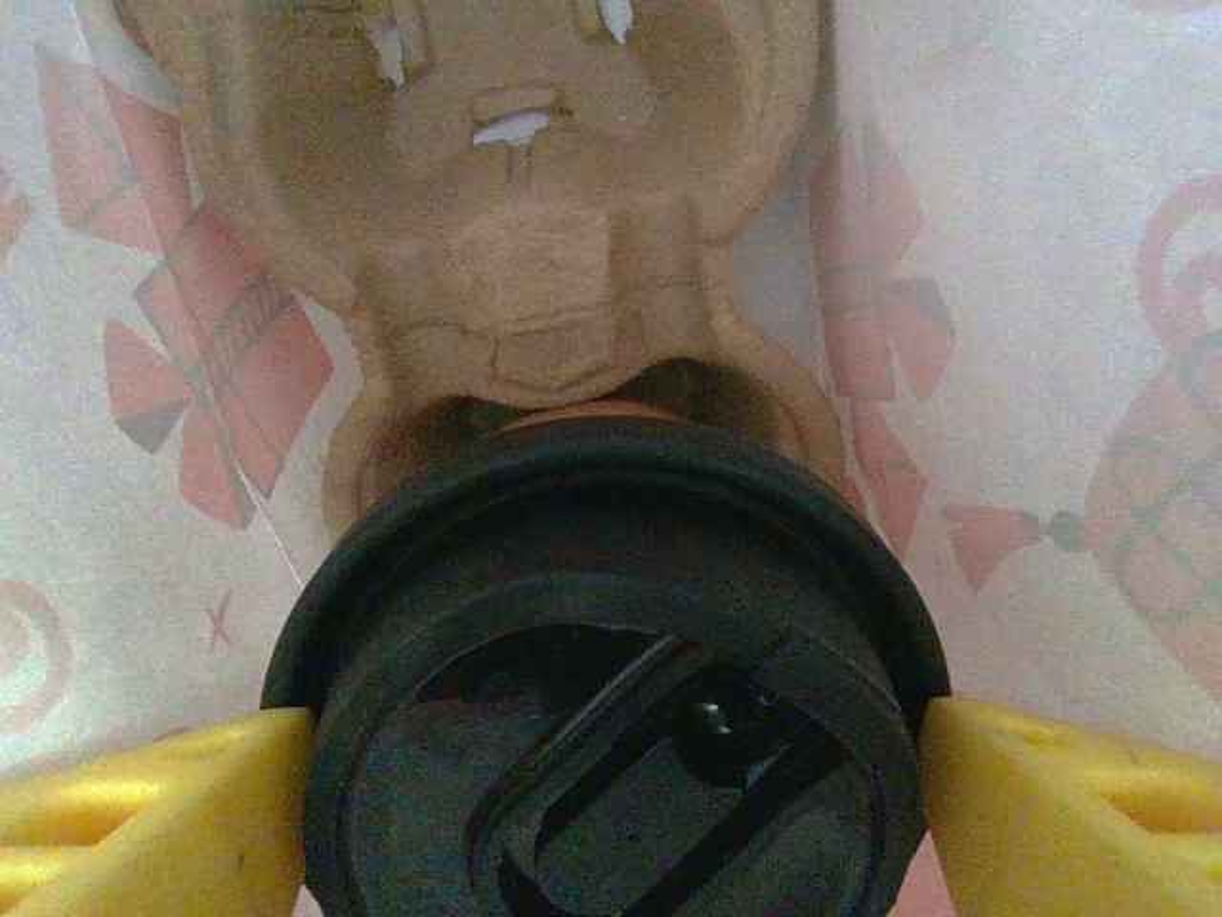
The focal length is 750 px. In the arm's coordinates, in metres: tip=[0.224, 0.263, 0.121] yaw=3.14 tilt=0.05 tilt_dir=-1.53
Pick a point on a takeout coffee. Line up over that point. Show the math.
Takeout coffee: pixel (611, 709)
Where the gripper would land: (622, 741)
Offset right in the picture ≈ -0.001 m
Offset up in the picture ≈ 0.014 m
Picture right, in the arm's axes = (cos(yaw), sin(yaw)) = (cos(3.14), sin(3.14)) = (-1.000, 0.002)
Picture up, in the arm's axes = (-sin(yaw), cos(yaw)) = (-0.002, -1.000)
Move = offset right × picture right + offset up × picture up = -0.001 × (-1.000, 0.002) + 0.014 × (-0.002, -1.000) = (0.001, -0.014) m
Goal = tip + move = (0.224, 0.263) + (0.001, -0.014) = (0.225, 0.249) m
Length of the move = √(0.001² + (-0.014)²) = 0.014 m
Lined up before moving (within 0.02 m)? 0.014 < 0.02, so yes
